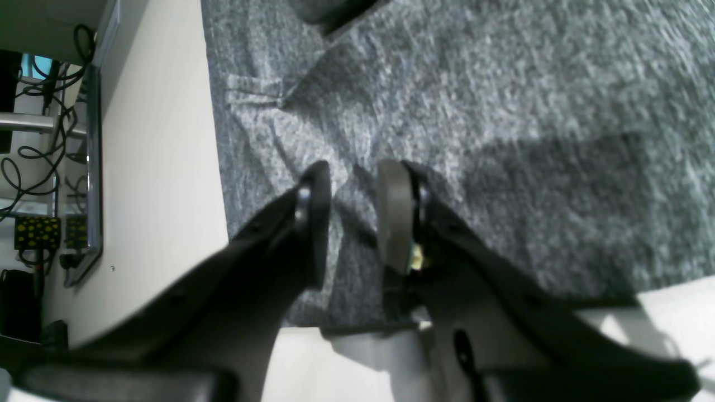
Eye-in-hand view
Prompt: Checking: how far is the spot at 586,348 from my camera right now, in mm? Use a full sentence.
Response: The spot at 586,348 has a depth from the camera of 49 millimetres.

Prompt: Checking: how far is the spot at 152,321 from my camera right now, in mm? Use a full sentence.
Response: The spot at 152,321 has a depth from the camera of 54 millimetres.

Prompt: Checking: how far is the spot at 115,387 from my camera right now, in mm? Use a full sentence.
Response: The spot at 115,387 has a depth from the camera of 40 millimetres.

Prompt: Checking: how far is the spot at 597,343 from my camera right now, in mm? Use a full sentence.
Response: The spot at 597,343 has a depth from the camera of 51 millimetres.

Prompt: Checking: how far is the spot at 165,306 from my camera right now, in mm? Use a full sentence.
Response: The spot at 165,306 has a depth from the camera of 58 millimetres.

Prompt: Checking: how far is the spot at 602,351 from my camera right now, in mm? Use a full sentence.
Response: The spot at 602,351 has a depth from the camera of 48 millimetres.

